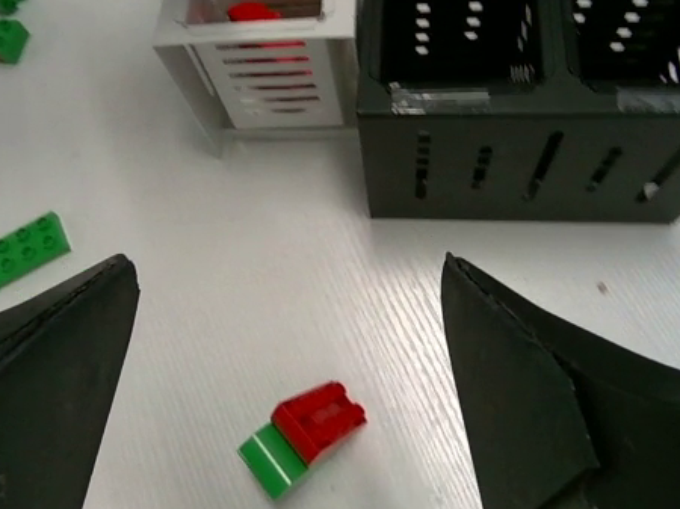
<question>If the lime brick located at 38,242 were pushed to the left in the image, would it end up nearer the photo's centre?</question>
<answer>no</answer>
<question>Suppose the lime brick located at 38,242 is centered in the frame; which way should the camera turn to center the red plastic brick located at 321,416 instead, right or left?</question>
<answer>right</answer>
